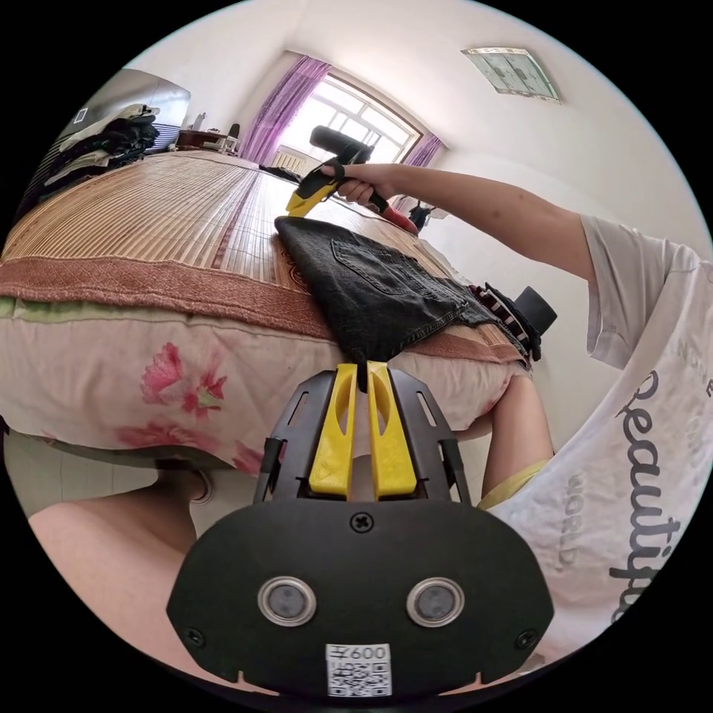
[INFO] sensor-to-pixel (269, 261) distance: 31cm
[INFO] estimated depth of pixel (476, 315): 84cm
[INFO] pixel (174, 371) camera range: 17cm
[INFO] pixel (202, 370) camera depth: 18cm
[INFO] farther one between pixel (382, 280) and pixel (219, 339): pixel (382, 280)
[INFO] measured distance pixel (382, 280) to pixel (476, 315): 65cm
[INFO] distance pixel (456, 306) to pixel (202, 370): 59cm
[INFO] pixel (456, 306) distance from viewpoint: 54cm
